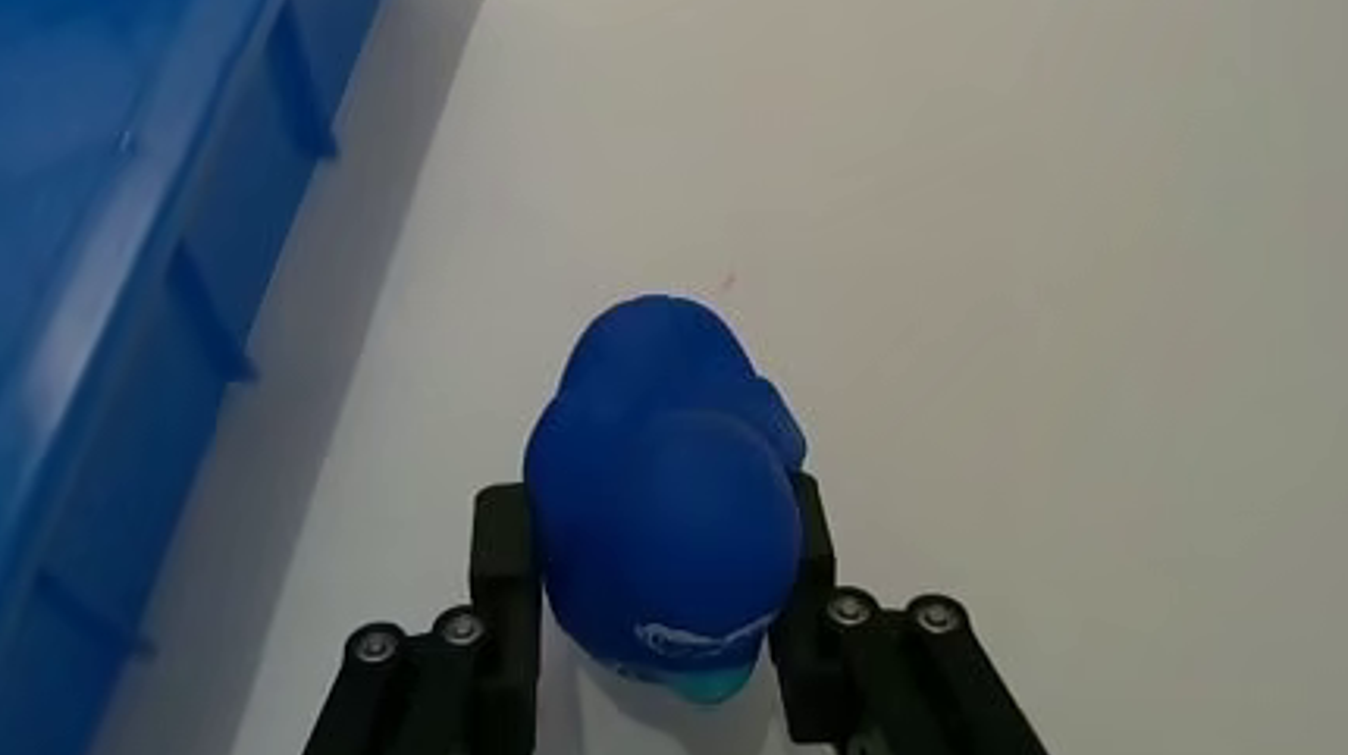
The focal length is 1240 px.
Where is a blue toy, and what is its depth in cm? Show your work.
Location: (666, 493)
Opposite edges: (591, 655), (741, 344)
Apparent size = sqrt((741 - 591)^2 + (655 - 344)^2) = 345 px
Real size: about 4.5 cm
Depth = focal length * real size / apparent size = 1240 * 4.5 / 345 = 16.2 cm
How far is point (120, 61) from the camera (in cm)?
24.9
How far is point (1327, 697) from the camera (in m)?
0.20
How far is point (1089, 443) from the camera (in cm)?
22.3
